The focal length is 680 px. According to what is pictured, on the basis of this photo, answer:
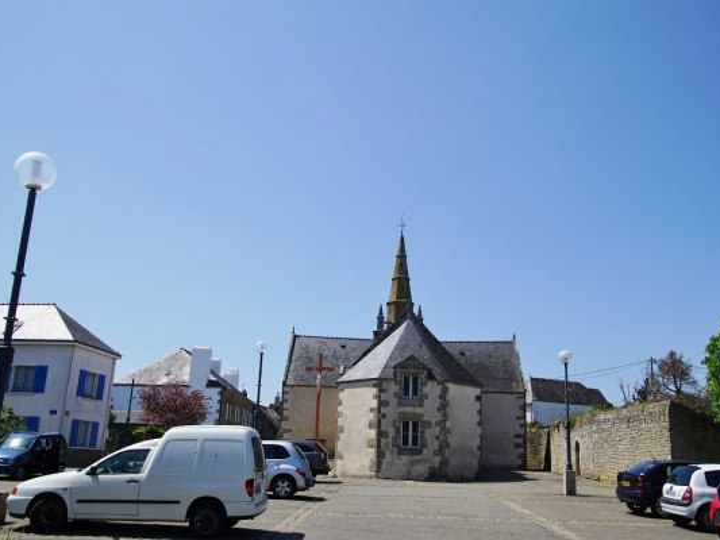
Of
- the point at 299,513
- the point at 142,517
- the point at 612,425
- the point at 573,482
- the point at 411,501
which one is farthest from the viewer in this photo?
the point at 612,425

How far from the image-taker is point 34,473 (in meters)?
20.8

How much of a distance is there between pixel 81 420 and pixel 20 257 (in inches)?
952

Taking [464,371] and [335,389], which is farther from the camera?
[335,389]

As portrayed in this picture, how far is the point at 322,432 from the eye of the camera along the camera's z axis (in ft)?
146

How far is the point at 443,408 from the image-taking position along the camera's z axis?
33.0 metres

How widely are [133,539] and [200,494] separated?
1163 millimetres

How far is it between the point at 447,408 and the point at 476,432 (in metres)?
3.23

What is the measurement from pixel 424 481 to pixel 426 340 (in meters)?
7.65

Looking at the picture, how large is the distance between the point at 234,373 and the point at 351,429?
2695cm

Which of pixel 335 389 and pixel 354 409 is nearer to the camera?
pixel 354 409

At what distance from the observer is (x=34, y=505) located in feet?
36.1

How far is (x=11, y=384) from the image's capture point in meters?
29.5

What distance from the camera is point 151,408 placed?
3859 centimetres

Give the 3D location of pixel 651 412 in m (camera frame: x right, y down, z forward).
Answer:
(11.18, 5.47, 25.62)

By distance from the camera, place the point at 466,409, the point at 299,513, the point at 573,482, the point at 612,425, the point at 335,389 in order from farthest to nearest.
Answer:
1. the point at 335,389
2. the point at 466,409
3. the point at 612,425
4. the point at 573,482
5. the point at 299,513

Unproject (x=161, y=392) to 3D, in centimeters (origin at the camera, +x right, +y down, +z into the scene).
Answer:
(-1153, 712, 3953)

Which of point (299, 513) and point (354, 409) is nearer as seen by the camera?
point (299, 513)

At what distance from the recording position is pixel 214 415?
43884 millimetres

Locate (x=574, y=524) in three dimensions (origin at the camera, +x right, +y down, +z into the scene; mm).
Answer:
(4545, 5391, 14178)

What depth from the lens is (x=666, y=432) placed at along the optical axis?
79.7 ft

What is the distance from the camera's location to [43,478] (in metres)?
11.3

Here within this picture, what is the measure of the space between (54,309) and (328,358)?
66.6 feet
